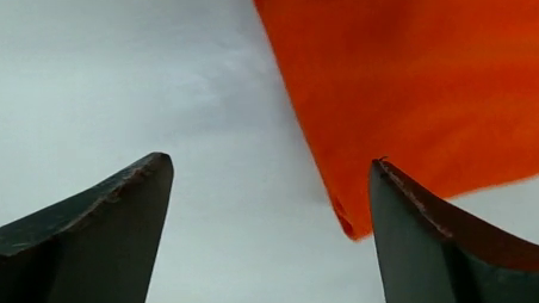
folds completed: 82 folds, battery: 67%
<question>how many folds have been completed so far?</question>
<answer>82 folds have been completed.</answer>
<question>Figure out whether the point at pixel (477, 4) lies left or right of the hand.</question>
<answer>right</answer>
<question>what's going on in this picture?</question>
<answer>a gripper's two dark fingers are over a pale surface, with a piece of bright orange fabric at the upper right.</answer>
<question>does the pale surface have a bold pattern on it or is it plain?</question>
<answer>it looks plain, with no bold pattern.</answer>
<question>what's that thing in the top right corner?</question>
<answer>a piece of orange cloth</answer>
<question>How far ahead of the fingertips, along the approach axis, is the point at pixel (477, 4)? [centimetres]</question>
<answer>6.9</answer>
